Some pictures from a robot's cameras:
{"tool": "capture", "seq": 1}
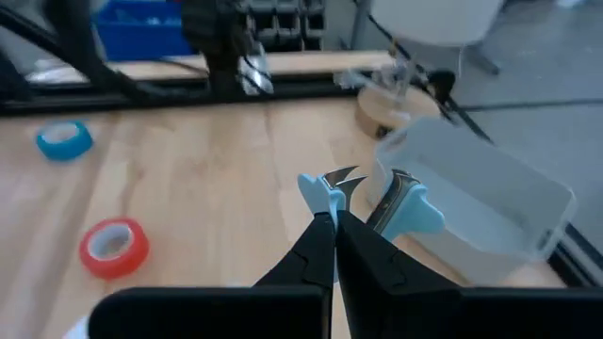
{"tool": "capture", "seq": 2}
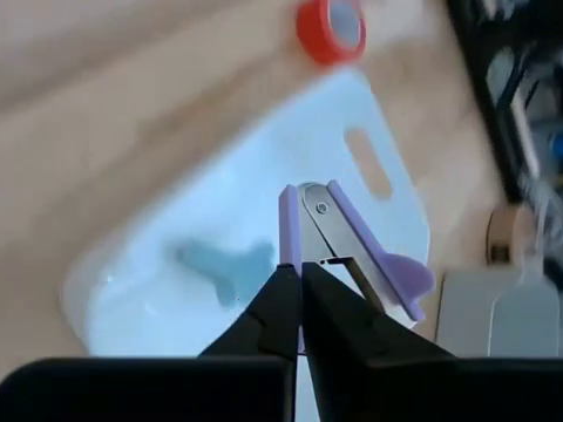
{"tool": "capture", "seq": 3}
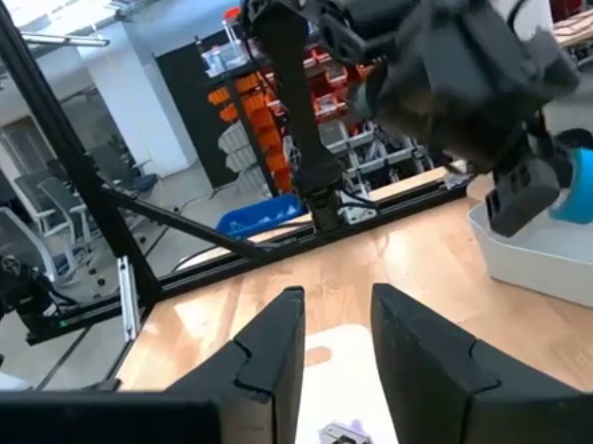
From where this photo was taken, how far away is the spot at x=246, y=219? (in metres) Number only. 2.891
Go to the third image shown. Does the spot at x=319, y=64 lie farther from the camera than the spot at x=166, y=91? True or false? false
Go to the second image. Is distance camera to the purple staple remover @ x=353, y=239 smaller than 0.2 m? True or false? true
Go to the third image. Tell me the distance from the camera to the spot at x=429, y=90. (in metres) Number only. 0.277
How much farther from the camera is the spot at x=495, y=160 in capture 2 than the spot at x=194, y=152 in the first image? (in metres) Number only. 0.141
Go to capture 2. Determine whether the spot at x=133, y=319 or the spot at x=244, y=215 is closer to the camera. spot at x=133, y=319
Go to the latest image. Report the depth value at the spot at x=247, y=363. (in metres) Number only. 0.065
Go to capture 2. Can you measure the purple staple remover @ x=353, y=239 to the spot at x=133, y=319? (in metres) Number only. 0.135
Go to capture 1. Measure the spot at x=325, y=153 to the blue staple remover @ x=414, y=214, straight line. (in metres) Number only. 0.344
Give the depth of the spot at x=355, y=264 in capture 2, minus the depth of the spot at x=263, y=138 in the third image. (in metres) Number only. -2.715
